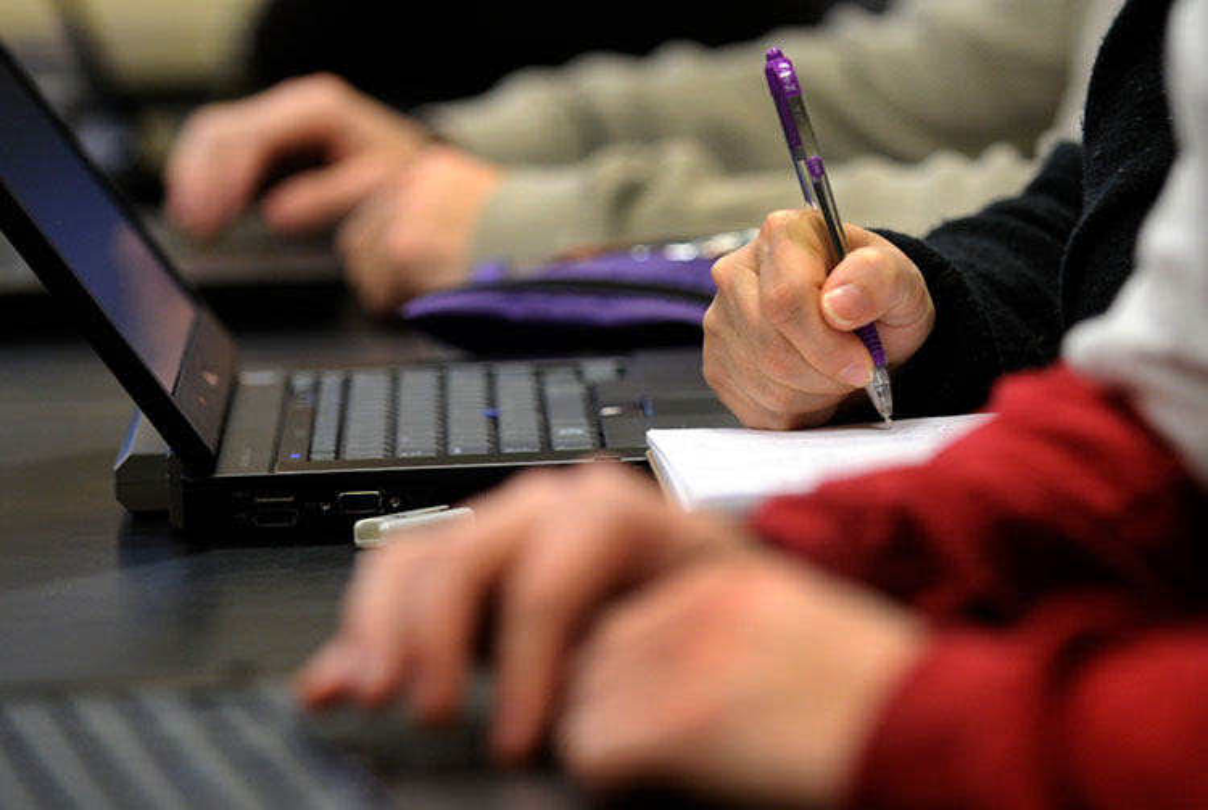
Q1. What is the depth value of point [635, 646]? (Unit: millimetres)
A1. 636

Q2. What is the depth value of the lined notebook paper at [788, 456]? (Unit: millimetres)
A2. 859

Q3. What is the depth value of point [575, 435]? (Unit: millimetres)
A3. 979

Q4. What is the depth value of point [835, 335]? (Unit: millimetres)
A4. 917

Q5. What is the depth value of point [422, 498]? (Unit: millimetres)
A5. 929

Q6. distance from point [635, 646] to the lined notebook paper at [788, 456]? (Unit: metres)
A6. 0.237

